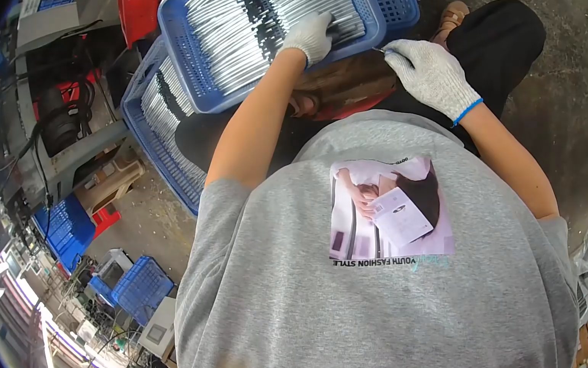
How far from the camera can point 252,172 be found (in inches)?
12.17

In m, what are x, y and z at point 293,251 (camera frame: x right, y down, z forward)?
(-0.001, 0.050, 0.171)

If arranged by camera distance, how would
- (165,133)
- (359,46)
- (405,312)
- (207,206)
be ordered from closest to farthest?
(405,312)
(207,206)
(359,46)
(165,133)

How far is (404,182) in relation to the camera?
166 mm

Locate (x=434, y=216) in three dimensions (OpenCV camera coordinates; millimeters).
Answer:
(96, 23, 140)

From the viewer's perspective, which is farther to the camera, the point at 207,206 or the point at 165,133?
the point at 165,133

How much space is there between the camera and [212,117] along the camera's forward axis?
486mm

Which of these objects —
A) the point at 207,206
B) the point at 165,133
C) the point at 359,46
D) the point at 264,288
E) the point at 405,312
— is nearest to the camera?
the point at 405,312

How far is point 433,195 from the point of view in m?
0.151

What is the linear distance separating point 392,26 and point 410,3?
0.234ft

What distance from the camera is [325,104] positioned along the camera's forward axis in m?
0.730

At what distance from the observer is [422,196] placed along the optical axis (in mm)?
152

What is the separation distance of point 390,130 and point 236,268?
0.702ft

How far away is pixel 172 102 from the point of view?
76.0 centimetres

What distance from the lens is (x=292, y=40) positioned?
1.045 ft

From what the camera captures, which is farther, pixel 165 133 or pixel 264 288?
pixel 165 133

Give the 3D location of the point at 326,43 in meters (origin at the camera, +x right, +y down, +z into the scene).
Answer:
(0.047, -0.232, 0.334)

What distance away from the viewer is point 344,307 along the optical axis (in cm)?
13.7

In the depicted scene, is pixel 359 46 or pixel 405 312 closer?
pixel 405 312

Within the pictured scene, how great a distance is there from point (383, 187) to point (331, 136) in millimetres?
152

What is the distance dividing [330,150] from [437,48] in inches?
7.56

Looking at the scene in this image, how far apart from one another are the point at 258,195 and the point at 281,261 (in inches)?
2.69

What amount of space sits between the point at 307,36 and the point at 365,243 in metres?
0.309
